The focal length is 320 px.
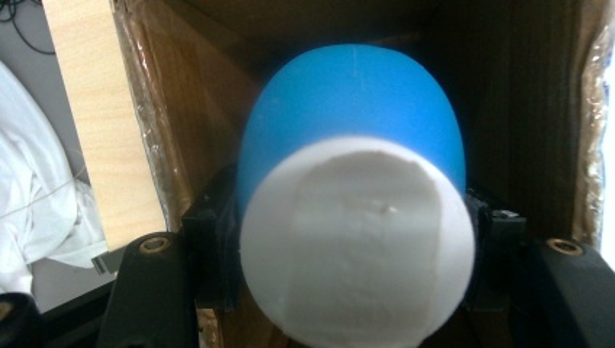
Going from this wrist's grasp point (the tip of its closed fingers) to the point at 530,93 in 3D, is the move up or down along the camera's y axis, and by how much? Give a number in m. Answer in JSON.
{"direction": "up", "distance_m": 0.028}

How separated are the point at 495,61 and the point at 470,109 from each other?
0.028 meters

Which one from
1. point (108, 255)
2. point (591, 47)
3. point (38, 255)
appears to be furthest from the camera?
point (38, 255)

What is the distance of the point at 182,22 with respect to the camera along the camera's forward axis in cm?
9.3

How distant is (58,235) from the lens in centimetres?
106.7

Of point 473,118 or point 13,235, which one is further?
point 13,235

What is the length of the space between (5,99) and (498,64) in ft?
4.592

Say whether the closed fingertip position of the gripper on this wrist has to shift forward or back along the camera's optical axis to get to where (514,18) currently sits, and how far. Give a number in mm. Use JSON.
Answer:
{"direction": "back", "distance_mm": 27}

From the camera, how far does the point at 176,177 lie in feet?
0.246

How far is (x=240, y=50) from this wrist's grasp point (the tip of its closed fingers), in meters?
0.075

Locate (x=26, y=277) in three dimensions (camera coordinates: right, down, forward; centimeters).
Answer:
(-103.9, 38.1, 115.5)

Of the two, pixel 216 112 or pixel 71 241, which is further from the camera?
pixel 71 241

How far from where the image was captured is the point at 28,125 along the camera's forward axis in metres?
1.025

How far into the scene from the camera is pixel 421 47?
202mm

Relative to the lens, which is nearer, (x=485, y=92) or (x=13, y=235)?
(x=485, y=92)

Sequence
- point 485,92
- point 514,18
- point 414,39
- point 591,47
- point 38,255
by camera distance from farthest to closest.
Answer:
point 38,255 > point 414,39 > point 485,92 > point 514,18 > point 591,47

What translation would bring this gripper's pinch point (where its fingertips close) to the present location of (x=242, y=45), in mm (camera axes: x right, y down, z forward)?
(-38, -64, 24)

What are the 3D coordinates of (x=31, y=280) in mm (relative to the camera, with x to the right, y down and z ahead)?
(-1048, 402, 1184)

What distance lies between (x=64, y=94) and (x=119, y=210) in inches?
39.60

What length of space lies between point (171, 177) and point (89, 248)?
1.270m

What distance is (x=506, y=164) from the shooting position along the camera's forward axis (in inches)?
3.36

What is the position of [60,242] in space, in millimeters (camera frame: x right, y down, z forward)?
(-858, 237, 1081)

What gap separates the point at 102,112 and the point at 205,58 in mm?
234

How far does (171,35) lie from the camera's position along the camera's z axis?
0.285 feet

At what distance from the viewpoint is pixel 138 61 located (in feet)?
0.247

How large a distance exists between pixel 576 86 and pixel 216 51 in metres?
0.105

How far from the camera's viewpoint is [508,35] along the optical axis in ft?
0.295
